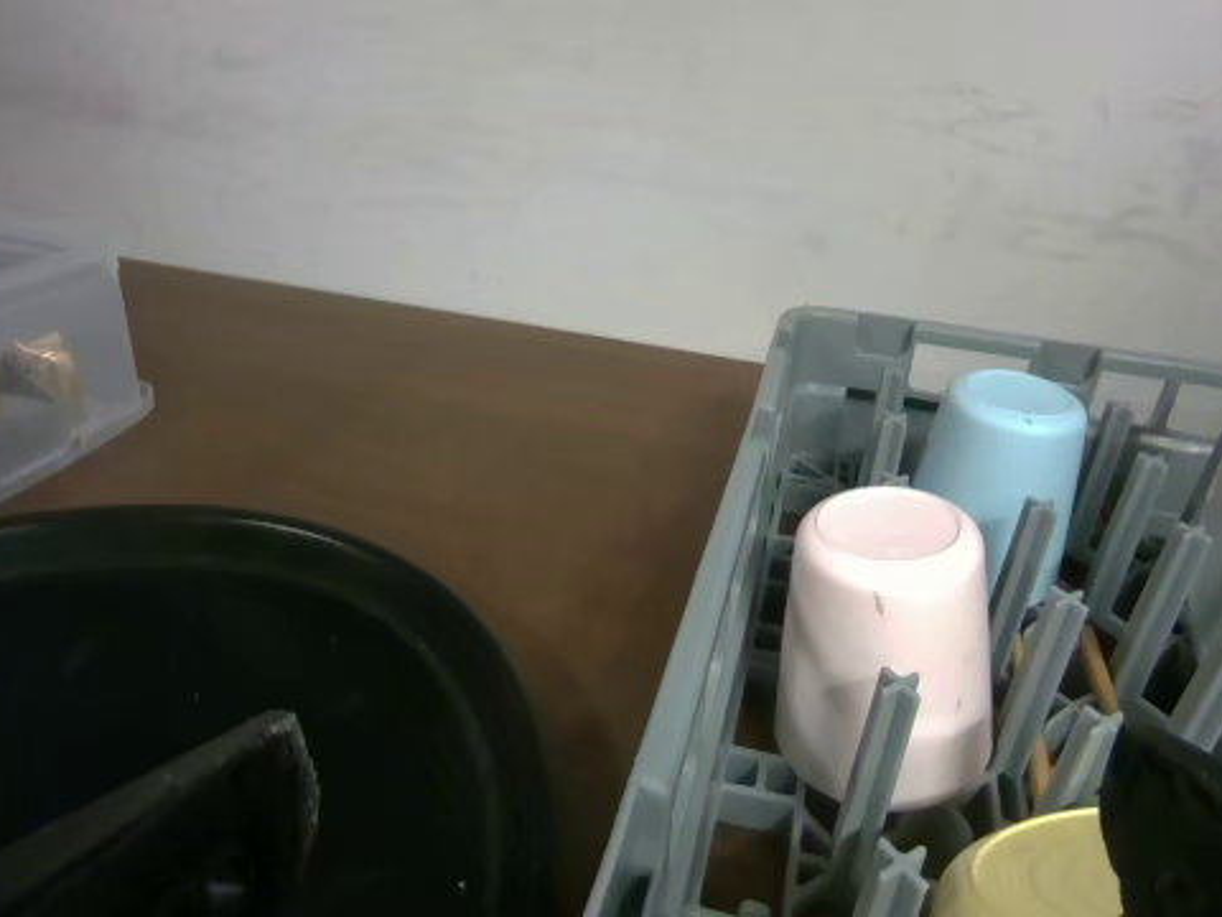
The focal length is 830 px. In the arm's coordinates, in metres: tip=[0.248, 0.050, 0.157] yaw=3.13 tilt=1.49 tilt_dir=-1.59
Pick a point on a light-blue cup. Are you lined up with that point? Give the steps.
Light-blue cup: pixel (1001, 457)
Spot straight below the gripper: below the image
Offset right in the image ≈ 0.124 m
Offset up in the image ≈ 0.221 m
Image right, in the arm's axes = (cos(yaw), sin(yaw)) = (cos(3.13), sin(3.13)) = (-1.000, 0.012)
Image up, in the arm's axes = (-sin(yaw), cos(yaw)) = (-0.012, -1.000)
Move = offset right × image right + offset up × image up = 0.124 × (-1.000, 0.012) + 0.221 × (-0.012, -1.000) = (-0.127, -0.220) m
Target = tip + move = (0.248, 0.050) + (-0.127, -0.220) = (0.121, -0.170) m
Length of the move = √((-0.127)² + (-0.220)²) = 0.254 m
Lined up (within 0.02 m)? 0.254 ≥ 0.02, so no
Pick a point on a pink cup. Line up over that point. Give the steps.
Pink cup: pixel (889, 582)
Spot straight below the gripper: below the image
Offset right in the image ≈ 0.059 m
Offset up in the image ≈ 0.123 m
Image right, in the arm's axes = (cos(yaw), sin(yaw)) = (cos(3.13), sin(3.13)) = (-1.000, 0.012)
Image up, in the arm's axes = (-sin(yaw), cos(yaw)) = (-0.012, -1.000)
Move = offset right × image right + offset up × image up = 0.059 × (-1.000, 0.012) + 0.123 × (-0.012, -1.000) = (-0.060, -0.122) m
Target = tip + move = (0.248, 0.050) + (-0.060, -0.122) = (0.188, -0.072) m
Length of the move = √((-0.060)² + (-0.122)²) = 0.136 m
Lined up already (within 0.02 m)? 0.136 ≥ 0.02, so no
